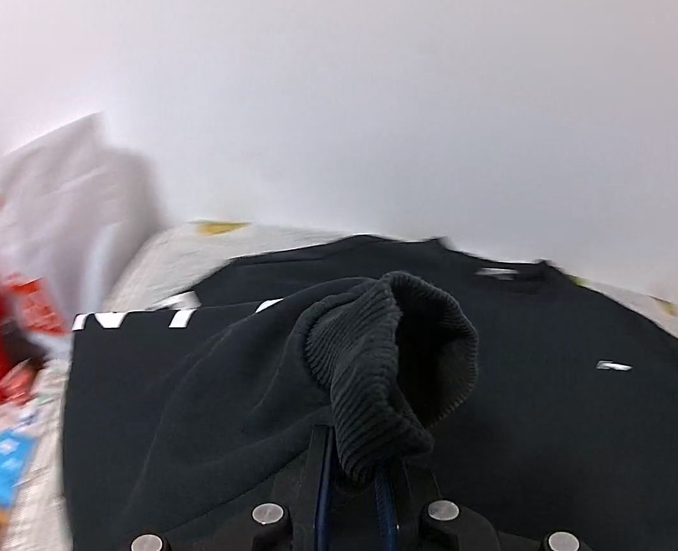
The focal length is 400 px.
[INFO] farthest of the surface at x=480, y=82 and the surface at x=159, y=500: surface at x=480, y=82
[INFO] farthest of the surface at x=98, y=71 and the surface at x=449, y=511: surface at x=98, y=71
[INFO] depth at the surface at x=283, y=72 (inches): 16.8
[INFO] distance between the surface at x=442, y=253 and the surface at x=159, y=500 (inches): 15.6
